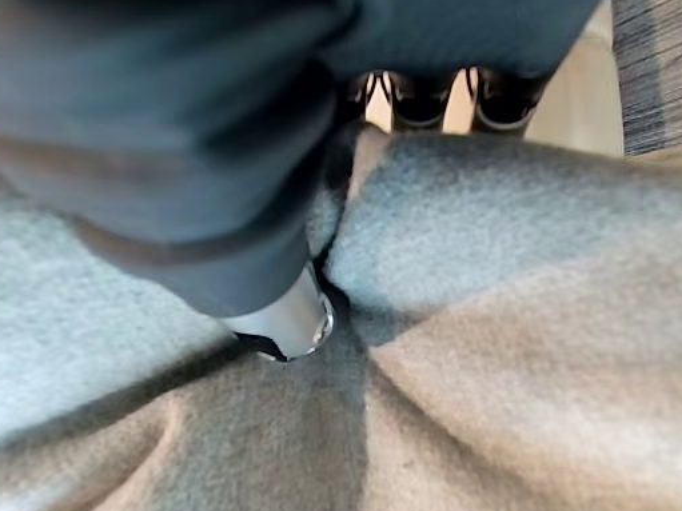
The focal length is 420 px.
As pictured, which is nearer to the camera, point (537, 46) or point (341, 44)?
point (341, 44)

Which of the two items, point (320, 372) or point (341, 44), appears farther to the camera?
point (320, 372)

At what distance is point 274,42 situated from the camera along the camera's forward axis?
57 mm

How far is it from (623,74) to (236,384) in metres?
0.750

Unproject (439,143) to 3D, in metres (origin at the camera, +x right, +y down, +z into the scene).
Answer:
(0.020, -0.023, 0.091)

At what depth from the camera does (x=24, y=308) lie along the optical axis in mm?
79

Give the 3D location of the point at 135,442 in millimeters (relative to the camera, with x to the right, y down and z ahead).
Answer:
(-45, 41, 87)

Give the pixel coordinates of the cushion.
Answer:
(518, 287)

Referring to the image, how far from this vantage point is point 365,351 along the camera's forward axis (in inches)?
4.00

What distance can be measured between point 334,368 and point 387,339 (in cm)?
1.5

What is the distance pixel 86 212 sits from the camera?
0.210ft

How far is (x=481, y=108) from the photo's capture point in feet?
0.397

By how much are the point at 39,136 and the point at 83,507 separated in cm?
7.8

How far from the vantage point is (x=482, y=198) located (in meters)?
0.087

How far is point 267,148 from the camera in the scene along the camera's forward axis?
0.199 feet

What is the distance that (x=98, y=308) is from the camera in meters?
0.083

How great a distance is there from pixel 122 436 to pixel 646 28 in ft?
2.599
